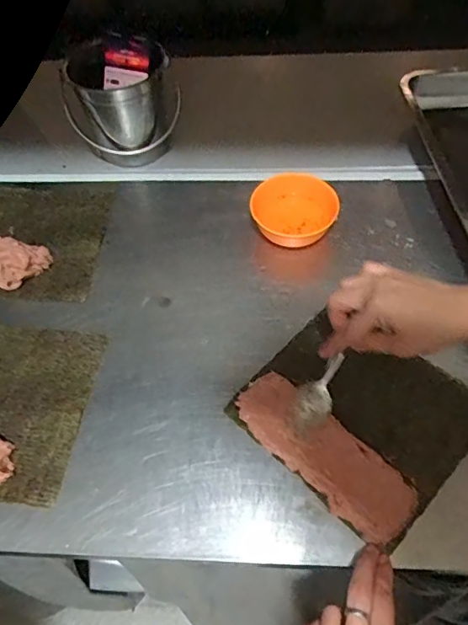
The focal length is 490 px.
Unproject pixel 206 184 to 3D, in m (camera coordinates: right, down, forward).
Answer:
(-0.039, -0.180, 0.694)

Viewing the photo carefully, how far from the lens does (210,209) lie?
664 mm

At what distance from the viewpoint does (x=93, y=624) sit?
1068 mm

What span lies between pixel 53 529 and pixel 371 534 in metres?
0.280

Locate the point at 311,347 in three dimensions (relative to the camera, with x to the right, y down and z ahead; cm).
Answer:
(8.4, 3.8, 53.7)

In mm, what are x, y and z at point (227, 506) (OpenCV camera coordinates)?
(-6, 177, 447)

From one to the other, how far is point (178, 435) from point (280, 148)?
48.2cm

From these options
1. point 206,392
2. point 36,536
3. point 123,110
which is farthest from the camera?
point 123,110

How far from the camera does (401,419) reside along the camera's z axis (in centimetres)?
48.4

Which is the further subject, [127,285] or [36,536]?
[127,285]

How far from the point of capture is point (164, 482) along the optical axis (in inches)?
18.16

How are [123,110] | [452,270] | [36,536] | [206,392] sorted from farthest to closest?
1. [123,110]
2. [452,270]
3. [206,392]
4. [36,536]

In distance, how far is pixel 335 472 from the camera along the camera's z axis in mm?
448

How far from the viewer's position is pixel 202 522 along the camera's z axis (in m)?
0.440

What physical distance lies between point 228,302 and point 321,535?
266 millimetres

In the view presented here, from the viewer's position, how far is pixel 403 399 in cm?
49.3

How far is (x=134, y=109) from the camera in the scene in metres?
0.667

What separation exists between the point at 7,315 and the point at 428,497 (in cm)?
48.8

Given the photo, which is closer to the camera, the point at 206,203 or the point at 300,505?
the point at 300,505

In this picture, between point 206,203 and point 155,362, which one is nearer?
point 155,362

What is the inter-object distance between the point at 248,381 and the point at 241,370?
0.020 metres

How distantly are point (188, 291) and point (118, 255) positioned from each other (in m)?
0.109

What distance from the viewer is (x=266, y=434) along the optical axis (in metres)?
0.473
